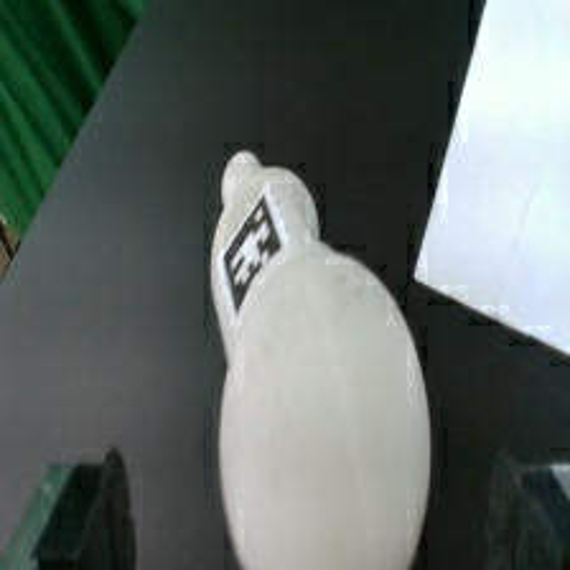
The depth of the point at (428, 528) is 5.1 inches.
Between the point at (349, 311) and the point at (433, 512), the one that comes first in depth is the point at (349, 311).
Along the camera's viewing axis, the point at (3, 522) is 7.6 inches out.
Of the point at (438, 72) and the point at (11, 283), the shallower in depth is the point at (438, 72).
Measured from the camera, the point at (365, 159) is 7.4 inches away.
distance from the point at (433, 512) to the point at (11, 283) is roughly 10.4 inches
The real-world distance between the point at (349, 311) and the point at (365, 159) is approximately 4.1 inches.
The vector from the point at (438, 72) to the point at (428, 528) has a length of 4.6 inches.
